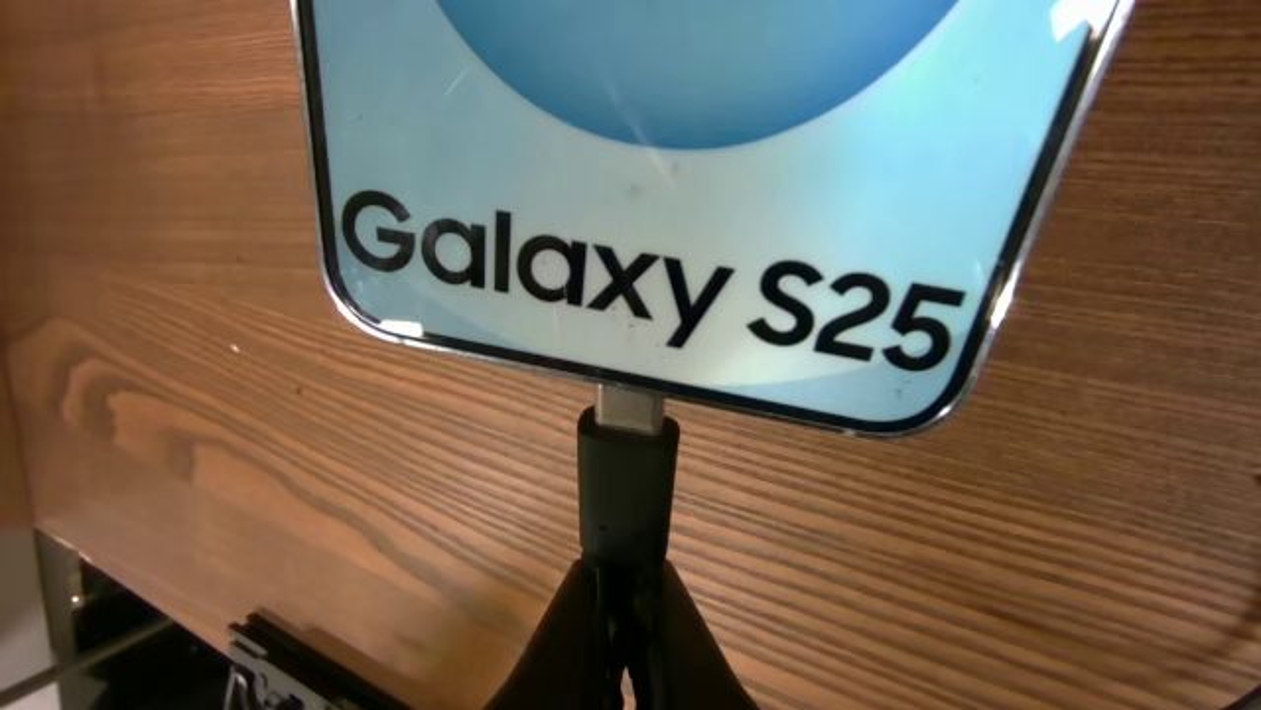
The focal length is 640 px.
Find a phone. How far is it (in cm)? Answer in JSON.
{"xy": [684, 198], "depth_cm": 6.0}
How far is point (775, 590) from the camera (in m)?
0.255
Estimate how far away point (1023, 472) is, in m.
0.206
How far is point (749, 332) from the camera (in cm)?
6.3
